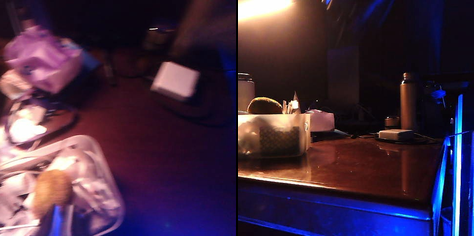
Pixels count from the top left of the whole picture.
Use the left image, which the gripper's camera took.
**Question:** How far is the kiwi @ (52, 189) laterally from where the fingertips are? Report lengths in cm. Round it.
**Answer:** 4cm left.

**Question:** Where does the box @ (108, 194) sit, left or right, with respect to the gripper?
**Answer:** Right.

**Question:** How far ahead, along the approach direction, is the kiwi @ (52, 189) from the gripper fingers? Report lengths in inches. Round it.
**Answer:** 6in.

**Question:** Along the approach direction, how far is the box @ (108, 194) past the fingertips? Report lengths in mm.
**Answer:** 162mm.

